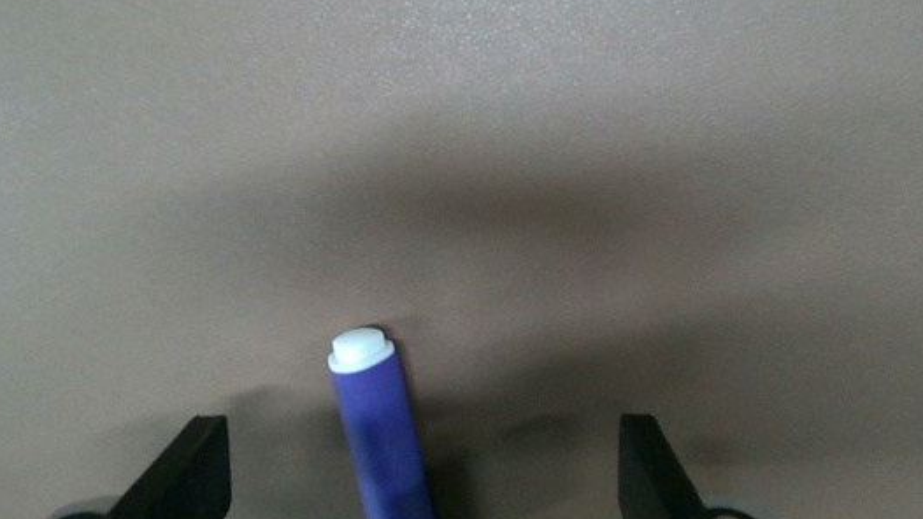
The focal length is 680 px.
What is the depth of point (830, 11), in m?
0.137
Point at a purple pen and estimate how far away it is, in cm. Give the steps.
Location: (386, 463)
Edge pixels: (355, 469), (422, 453)
Size in the image = √((422 − 355)² + (469 − 453)²) = 69 px
Real size ≈ 1.5 cm
Depth = focal length × real size ÷ size in the image = 680 × 1.5 ÷ 69 = 14.8 cm
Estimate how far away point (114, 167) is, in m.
0.156
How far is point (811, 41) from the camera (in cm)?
13.9
